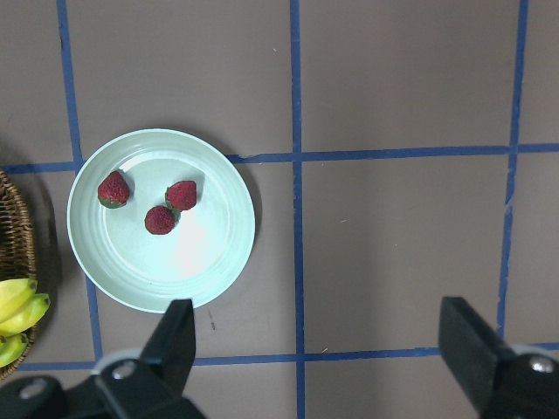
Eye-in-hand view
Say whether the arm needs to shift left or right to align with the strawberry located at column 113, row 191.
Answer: left
